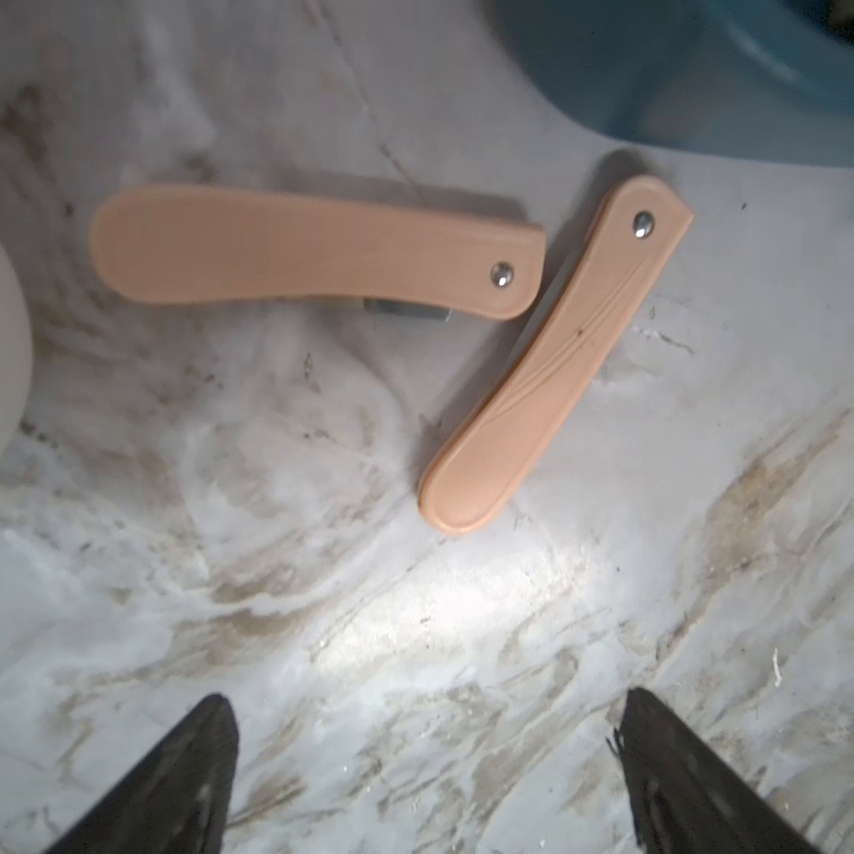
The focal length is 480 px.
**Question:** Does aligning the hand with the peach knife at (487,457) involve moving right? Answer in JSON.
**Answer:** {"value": true}

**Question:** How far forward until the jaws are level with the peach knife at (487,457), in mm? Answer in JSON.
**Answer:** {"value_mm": 47}

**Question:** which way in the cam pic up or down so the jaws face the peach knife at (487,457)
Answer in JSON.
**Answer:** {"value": "up"}

